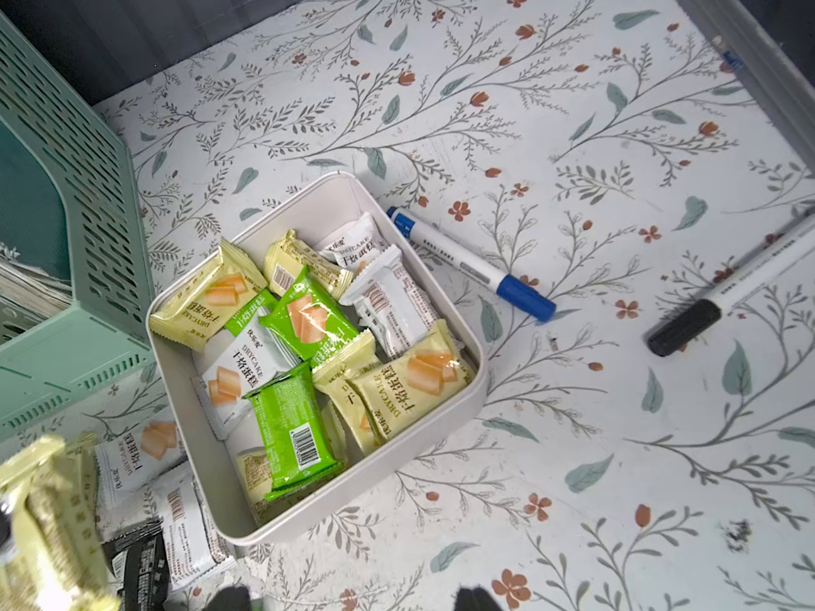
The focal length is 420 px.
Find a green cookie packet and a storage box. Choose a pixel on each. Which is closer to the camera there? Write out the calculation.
Green cookie packet: at (305, 461), depth ≈ 26.8 cm
Storage box: at (334, 198), depth ≈ 32.5 cm
Compare the depths: 26.8 < 32.5
Answer: green cookie packet
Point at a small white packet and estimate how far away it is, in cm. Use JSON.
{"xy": [393, 306], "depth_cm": 28.3}
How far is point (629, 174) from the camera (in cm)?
30.4
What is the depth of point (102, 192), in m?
0.388
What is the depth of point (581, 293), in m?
0.287
